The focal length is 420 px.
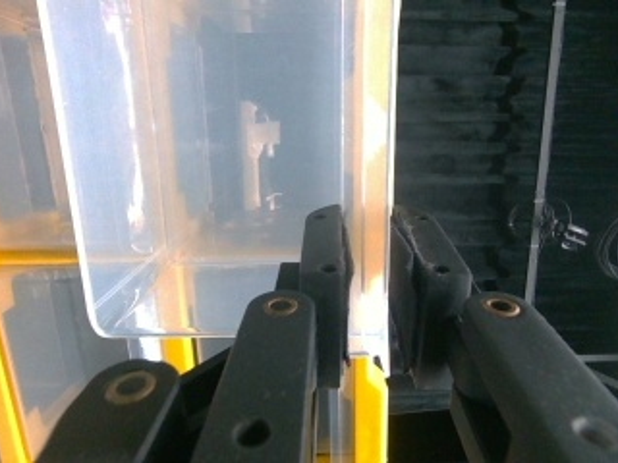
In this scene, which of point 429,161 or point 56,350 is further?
point 429,161

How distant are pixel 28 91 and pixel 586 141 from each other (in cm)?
224.3

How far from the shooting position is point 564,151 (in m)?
1.900

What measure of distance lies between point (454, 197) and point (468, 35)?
74.1 cm

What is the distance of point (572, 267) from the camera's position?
199.6cm

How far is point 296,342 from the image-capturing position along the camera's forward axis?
6.5 centimetres

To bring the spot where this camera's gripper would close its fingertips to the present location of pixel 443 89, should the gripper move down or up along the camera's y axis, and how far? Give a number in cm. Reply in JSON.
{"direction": "up", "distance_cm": 66.0}

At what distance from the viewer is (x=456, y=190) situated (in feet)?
6.443

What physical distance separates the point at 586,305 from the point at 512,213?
63.5 centimetres

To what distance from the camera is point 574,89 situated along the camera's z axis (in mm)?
1852

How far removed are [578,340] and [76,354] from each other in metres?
2.428

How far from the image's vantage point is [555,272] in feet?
6.590

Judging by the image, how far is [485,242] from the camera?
1.996m

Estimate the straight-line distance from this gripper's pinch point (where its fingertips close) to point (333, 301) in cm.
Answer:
3.4

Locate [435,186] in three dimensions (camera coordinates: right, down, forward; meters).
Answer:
(0.603, -0.216, 1.967)

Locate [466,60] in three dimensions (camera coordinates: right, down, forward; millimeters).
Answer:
(722, -783, 1876)

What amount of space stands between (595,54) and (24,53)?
90.19 inches

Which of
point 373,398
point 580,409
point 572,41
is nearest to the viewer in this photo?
point 580,409

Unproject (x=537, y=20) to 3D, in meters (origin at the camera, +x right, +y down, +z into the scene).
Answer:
(1.041, -0.963, 1.836)

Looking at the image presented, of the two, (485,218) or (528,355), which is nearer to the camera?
(528,355)

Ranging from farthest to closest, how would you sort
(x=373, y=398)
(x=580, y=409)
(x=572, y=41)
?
(x=572, y=41) > (x=373, y=398) > (x=580, y=409)

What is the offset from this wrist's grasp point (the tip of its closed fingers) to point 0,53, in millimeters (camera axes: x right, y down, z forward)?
(-149, -84, 77)

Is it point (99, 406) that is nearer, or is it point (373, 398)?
point (99, 406)

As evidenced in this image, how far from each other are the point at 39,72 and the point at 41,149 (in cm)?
3.4

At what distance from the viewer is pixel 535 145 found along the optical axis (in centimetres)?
190.8

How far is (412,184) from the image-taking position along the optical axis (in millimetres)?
1972

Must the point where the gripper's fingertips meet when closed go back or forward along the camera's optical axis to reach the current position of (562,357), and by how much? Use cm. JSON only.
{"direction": "back", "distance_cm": 5.3}
